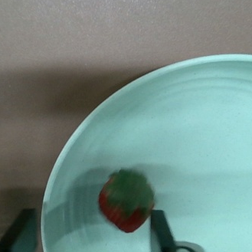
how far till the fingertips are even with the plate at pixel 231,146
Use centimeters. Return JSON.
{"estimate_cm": 1.8}
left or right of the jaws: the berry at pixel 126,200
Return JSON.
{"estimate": "right"}
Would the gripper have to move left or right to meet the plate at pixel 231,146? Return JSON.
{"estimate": "right"}
